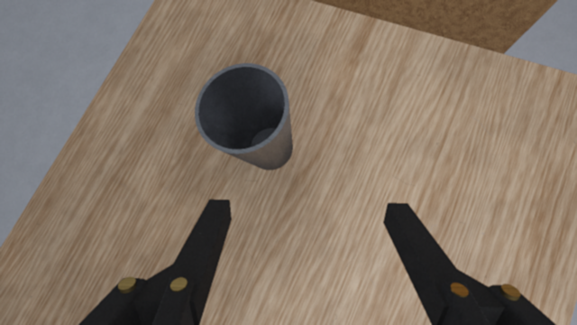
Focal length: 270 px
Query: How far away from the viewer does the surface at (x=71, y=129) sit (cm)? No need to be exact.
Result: approx. 148 cm
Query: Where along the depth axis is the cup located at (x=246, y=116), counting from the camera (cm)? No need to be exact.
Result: approx. 26 cm
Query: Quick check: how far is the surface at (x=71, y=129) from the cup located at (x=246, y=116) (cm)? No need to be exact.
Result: approx. 167 cm
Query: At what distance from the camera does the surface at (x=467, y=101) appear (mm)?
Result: approx. 278 mm
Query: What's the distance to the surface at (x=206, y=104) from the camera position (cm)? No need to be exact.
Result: approx. 21 cm
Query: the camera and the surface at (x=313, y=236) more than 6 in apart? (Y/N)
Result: Y
